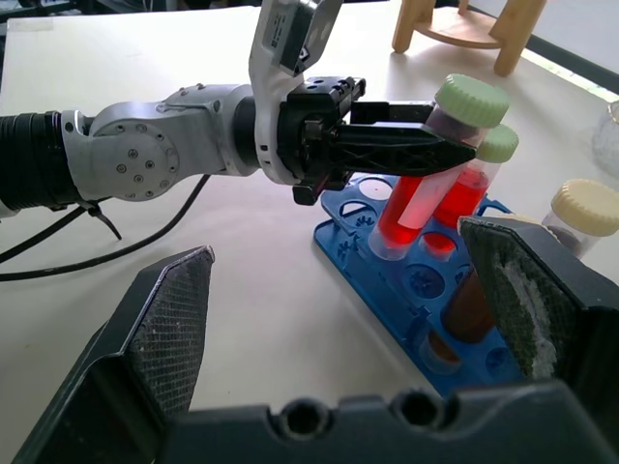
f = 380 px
Prompt: is the spot at (203, 217) more distant from the lens than the spot at (351, 97)
Response: yes

Prompt: How much distance separates the camera from the spot at (155, 278)?
Response: Estimated at 7.6 cm.

Prompt: Checking: how far is the spot at (465, 359) from the red test tube seen at (411, 208)?
Response: Roughly 8.8 cm.

Prompt: Tell me whether the spot at (44, 197) is closer to the camera than the spot at (269, 238).
Response: yes

Prompt: So which is further, the spot at (465, 359) or the spot at (467, 180)?
Response: The spot at (467, 180) is more distant.

Prompt: From where this photo was taken, how far away is the red test tube seen at (411, 208)?
Response: 22.5 cm from the camera.

Prompt: Straight-line distance, the spot at (351, 97) to the spot at (269, 238)?
Response: I get 12.8 cm.

